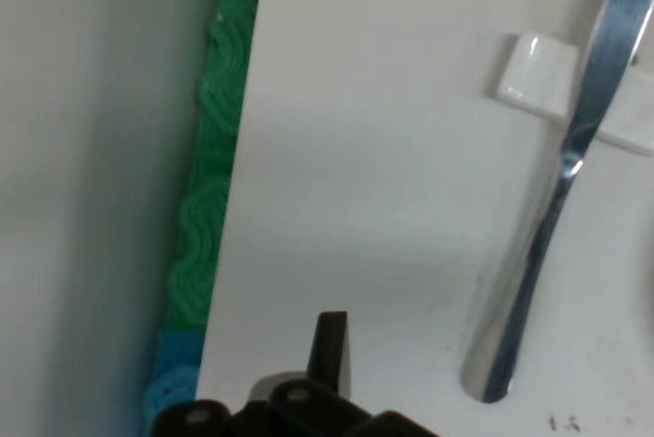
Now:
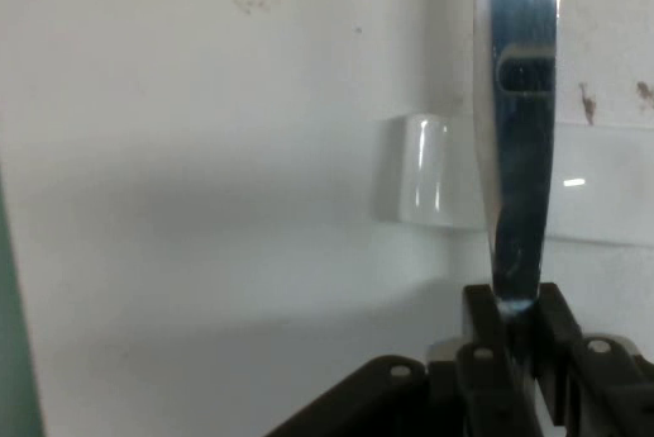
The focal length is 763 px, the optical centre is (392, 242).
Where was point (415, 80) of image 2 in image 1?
[533, 15]
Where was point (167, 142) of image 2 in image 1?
[369, 12]
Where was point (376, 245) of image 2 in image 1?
[476, 110]
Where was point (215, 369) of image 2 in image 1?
[353, 161]
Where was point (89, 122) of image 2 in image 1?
out of view
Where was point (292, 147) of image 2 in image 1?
[444, 36]
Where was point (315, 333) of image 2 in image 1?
[421, 156]
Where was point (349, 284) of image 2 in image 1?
[452, 130]
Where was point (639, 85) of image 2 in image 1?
out of view
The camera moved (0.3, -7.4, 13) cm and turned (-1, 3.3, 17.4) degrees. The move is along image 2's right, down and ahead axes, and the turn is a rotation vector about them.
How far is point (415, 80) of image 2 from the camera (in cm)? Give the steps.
Same point in image 1: (533, 15)
Lens distortion: small
With the camera's turn undone = (533, 15) rotated by (1, -3.3, -17.4) degrees = (413, -23)
Disparity in y = -23 - 80 = -103 px
Pixels from centre = -23 - 242 = -265 px
Depth = (focal length · move down - pixels from centre · move ahead) / disparity = (763 · (-7.4) - (-265) · 13) / (-103) = (-5646.2 - (-3445)) / (-103) = -2201.2 / (-103) = 21.4 cm
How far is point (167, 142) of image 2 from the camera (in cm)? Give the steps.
Same point in image 1: (369, 12)
Lens distortion: small
With the camera's turn undone = (369, 12) rotated by (1, -3.3, -17.4) degrees = (255, 20)
Disparity in y = 20 - 142 = -122 px
Pixels from centre = 20 - 242 = -222 px
Depth = (focal length · move down - pixels from centre · move ahead) / disparity = (763 · (-7.4) - (-222) · 13) / (-122) = (-5646.2 - (-2886)) / (-122) = -2760.2 / (-122) = 22.6 cm
